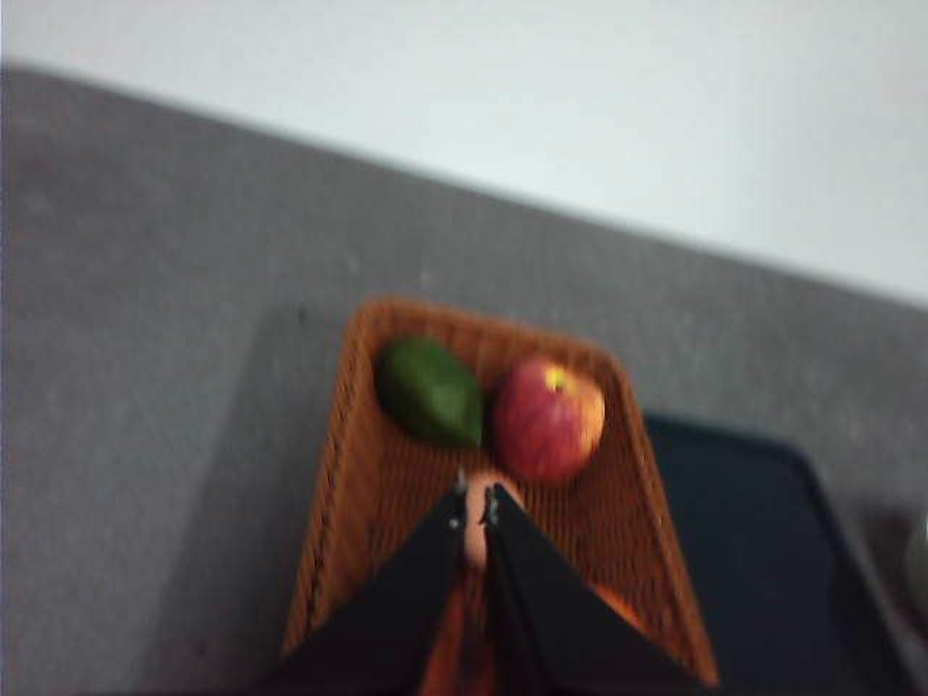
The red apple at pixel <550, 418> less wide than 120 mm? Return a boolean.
True

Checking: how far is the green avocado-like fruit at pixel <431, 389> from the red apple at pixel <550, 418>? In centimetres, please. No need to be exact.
Approx. 7 cm

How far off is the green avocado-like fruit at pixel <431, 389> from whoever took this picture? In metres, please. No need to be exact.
Approx. 0.40 m

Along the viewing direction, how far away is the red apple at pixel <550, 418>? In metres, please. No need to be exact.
Approx. 0.39 m

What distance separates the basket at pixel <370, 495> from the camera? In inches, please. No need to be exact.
Approx. 15 in

